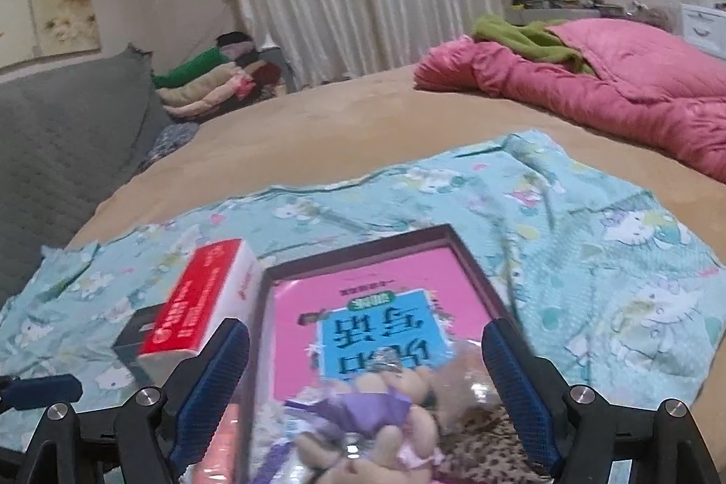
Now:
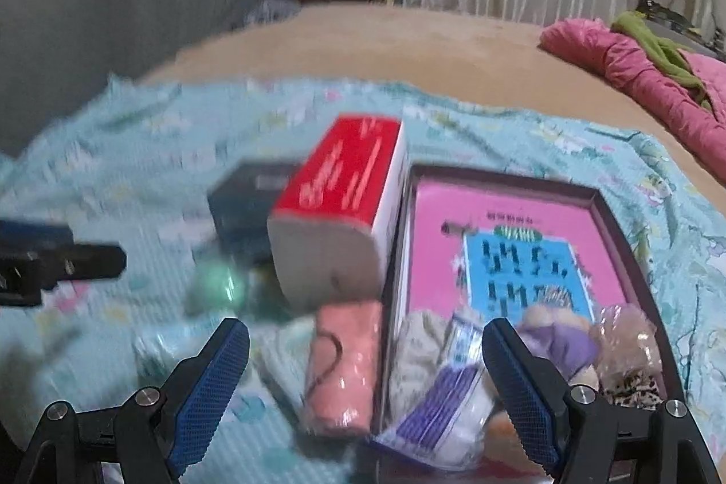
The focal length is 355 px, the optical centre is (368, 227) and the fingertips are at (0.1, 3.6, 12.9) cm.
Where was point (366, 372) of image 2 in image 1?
[226, 460]
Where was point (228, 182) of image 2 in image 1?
[124, 332]
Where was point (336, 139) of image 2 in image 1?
[188, 274]
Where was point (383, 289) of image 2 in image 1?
[240, 391]
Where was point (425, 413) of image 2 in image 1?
out of view
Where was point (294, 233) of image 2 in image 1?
[158, 366]
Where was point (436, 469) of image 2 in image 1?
out of view
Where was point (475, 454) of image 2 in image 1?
out of view
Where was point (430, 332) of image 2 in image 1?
[276, 419]
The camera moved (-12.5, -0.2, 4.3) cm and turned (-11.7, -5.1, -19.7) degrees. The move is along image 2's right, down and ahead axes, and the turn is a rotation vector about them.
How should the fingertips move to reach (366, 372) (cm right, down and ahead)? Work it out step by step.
Match in image 1: (226, 460)
Lens distortion: too large to triangulate
Estimated depth: about 19.2 cm
Right of the camera: about -0.1 cm
Down from the camera: about 8.3 cm
Offset = (right, down, depth) - fingertips = (-0.1, 8.3, 19.2) - (0.1, 3.6, 12.9) = (-0.2, 4.7, 6.3) cm
If I closed now, would that point be between the fingertips? no
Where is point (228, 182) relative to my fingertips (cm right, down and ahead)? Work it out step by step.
Match in image 1: (124, 332)
Lens distortion: too large to triangulate
Estimated depth: about 29.9 cm
Right of the camera: about -12.6 cm
Down from the camera: about -4.1 cm
Offset = (right, down, depth) - fingertips = (-12.6, -4.1, 29.9) - (0.1, 3.6, 12.9) = (-12.7, -7.7, 17.0) cm
If I closed now, would that point be between the fingertips? no
